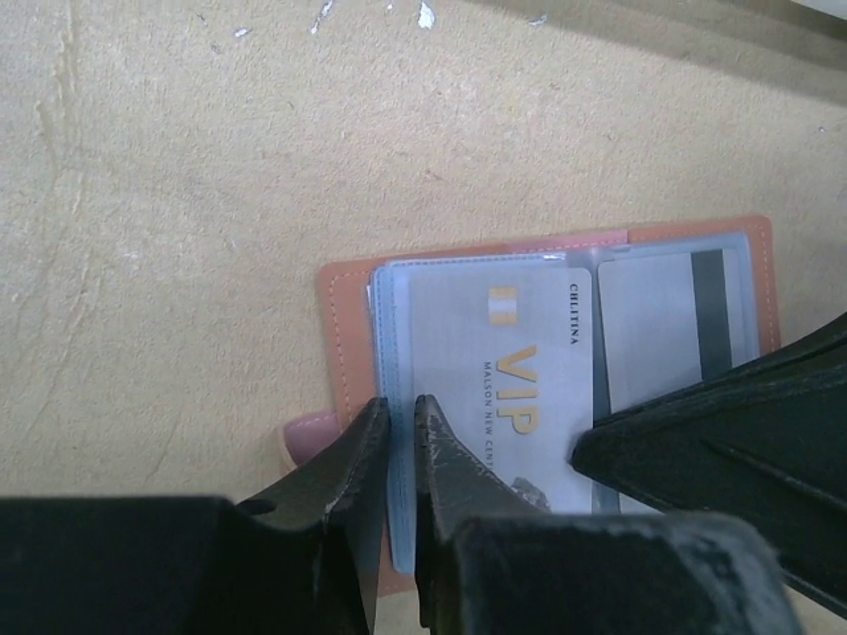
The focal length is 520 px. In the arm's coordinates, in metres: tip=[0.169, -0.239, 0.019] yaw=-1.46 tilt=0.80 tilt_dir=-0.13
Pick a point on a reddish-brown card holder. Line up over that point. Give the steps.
Reddish-brown card holder: at (346, 330)
Going straight down, the gripper lands at: (394, 401)
Offset right in the picture ≈ -0.016 m
Offset up in the picture ≈ 0.022 m
Picture right, in the arm's axes = (cos(yaw), sin(yaw)) = (cos(-1.46), sin(-1.46)) = (0.111, -0.994)
Picture up, in the arm's axes = (-sin(yaw), cos(yaw)) = (0.994, 0.111)
Move = offset right * picture right + offset up * picture up = -0.016 * (0.111, -0.994) + 0.022 * (0.994, 0.111) = (0.020, 0.018) m
New position = tip + move = (0.169, -0.239) + (0.020, 0.018) = (0.189, -0.221) m
Length of the move = sqrt(0.020^2 + 0.018^2) = 0.027 m
Already lined up (within 0.02 m)? 0.027 >= 0.02, so no
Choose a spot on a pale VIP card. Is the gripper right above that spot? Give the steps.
Pale VIP card: at (504, 344)
Going straight down, the gripper lands at: (394, 401)
Offset right in the picture ≈ 0.031 m
Offset up in the picture ≈ 0.018 m
Picture right, in the arm's axes = (cos(yaw), sin(yaw)) = (cos(-1.46), sin(-1.46)) = (0.111, -0.994)
Picture up, in the arm's axes = (-sin(yaw), cos(yaw)) = (0.994, 0.111)
Move = offset right * picture right + offset up * picture up = 0.031 * (0.111, -0.994) + 0.018 * (0.994, 0.111) = (0.021, -0.029) m
New position = tip + move = (0.169, -0.239) + (0.021, -0.029) = (0.190, -0.268) m
Length of the move = sqrt(0.021^2 + (-0.029)^2) = 0.036 m
Lined up (within 0.02 m)? 0.036 >= 0.02, so no
